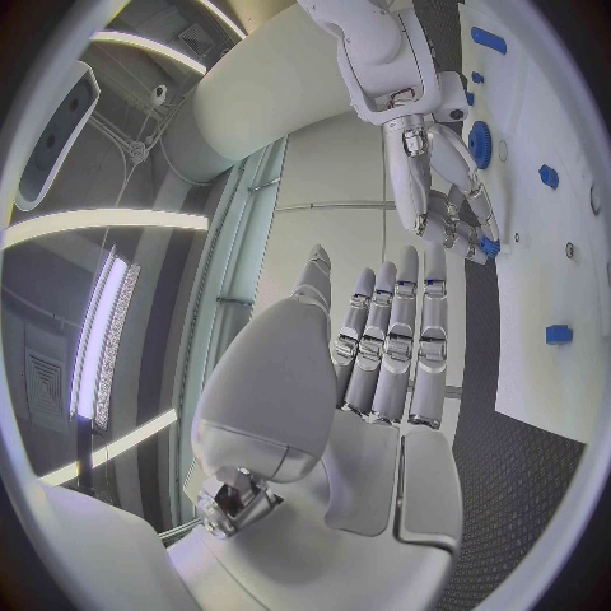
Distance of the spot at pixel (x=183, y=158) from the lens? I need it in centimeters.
118.3 cm, roughly.
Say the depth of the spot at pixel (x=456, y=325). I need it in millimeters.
It's roughly 682 mm from the lens.
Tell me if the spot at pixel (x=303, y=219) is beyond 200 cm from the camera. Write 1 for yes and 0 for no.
0
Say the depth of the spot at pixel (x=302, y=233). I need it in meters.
About 1.138 m from the camera.
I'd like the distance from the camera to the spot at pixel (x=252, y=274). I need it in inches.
Depth: 68.3 in.
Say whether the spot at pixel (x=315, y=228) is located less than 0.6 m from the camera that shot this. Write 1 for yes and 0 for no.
0
